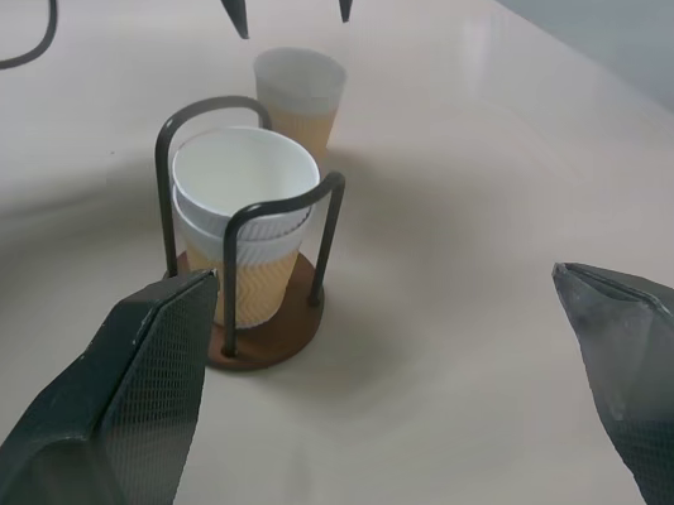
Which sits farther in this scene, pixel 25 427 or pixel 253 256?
pixel 253 256

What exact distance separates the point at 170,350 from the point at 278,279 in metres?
0.20

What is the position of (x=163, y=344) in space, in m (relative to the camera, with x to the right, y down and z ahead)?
(-0.026, 0.013, 0.074)

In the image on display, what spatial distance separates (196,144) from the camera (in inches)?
9.86

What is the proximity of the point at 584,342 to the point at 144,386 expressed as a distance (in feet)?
0.24

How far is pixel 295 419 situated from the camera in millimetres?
278

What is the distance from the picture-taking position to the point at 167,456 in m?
0.07

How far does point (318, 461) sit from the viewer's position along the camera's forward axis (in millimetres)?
265

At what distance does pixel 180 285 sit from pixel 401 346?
0.821 ft

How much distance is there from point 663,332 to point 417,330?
0.27 m

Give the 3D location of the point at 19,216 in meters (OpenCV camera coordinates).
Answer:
(-0.223, -0.025, 0.349)

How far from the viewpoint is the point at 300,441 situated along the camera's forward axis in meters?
0.27

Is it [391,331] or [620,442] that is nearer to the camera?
[620,442]

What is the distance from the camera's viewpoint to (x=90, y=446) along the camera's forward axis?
5.8 centimetres

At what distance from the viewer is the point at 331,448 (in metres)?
0.27

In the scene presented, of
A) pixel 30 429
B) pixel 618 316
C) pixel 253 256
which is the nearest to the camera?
pixel 30 429

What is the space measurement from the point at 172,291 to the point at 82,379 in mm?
22

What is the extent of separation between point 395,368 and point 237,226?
0.480 feet

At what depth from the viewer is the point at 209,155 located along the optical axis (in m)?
0.25

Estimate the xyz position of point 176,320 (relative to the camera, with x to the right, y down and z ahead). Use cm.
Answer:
(-2.5, 1.1, 7.9)

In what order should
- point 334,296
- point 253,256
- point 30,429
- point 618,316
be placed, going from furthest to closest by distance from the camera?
point 334,296, point 253,256, point 618,316, point 30,429

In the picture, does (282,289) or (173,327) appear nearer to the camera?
(173,327)

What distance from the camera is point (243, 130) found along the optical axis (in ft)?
0.86
